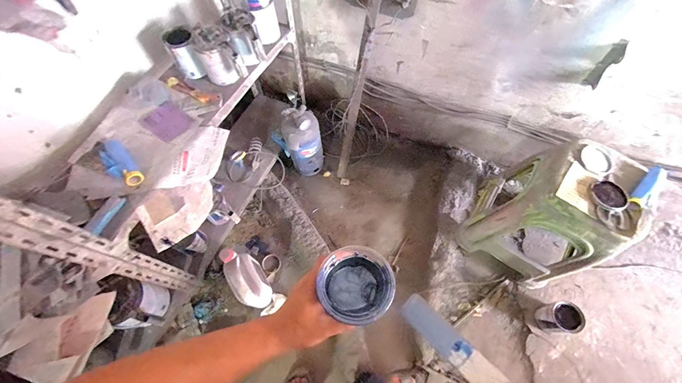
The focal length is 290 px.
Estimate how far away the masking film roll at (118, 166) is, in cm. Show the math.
Edge pixels: (105, 140), (136, 187)
Real size ≈ 15.7 cm
Apparent size = √((136 − 105)² + (187 − 140)²) = 56 px
Distance from the camera = focal length × real size / apparent size = 290 × 15.7 / 56 = 81.3 cm
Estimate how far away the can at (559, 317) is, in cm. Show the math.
Edge pixels: (533, 315), (585, 319)
Real size ≈ 20.1 cm
Apparent size = √((585 − 533)² + (319 − 315)²) = 52 px
Distance from the camera = focal length × real size / apparent size = 290 × 20.1 / 52 = 112.1 cm
